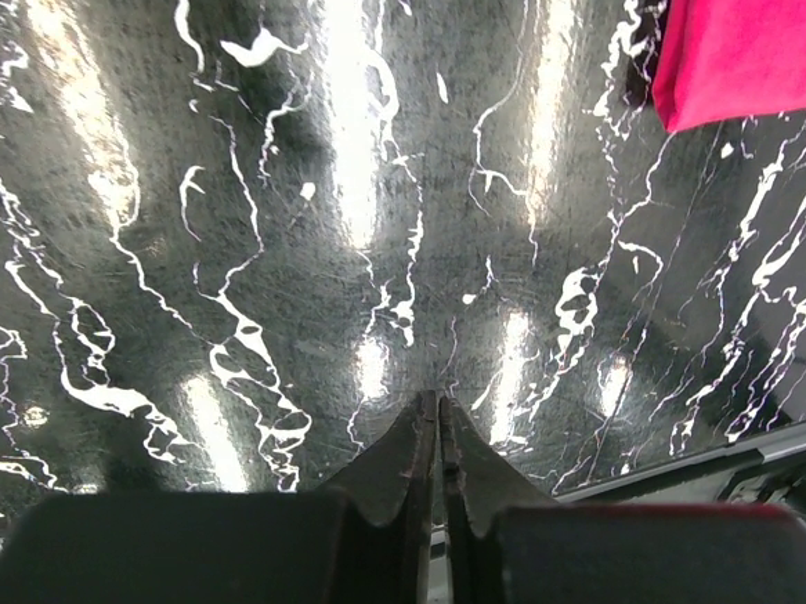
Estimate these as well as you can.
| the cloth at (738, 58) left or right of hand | right |
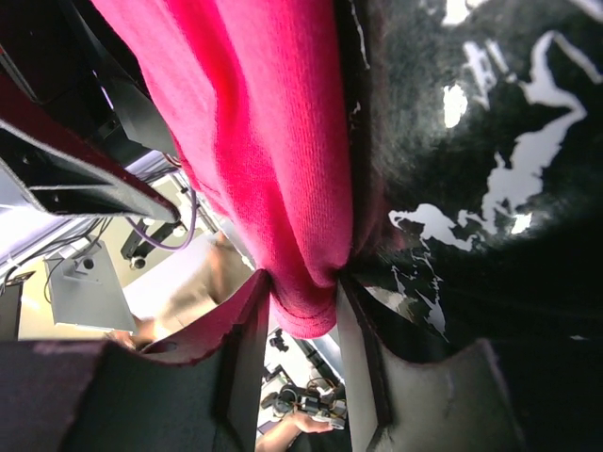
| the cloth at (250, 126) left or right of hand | left |
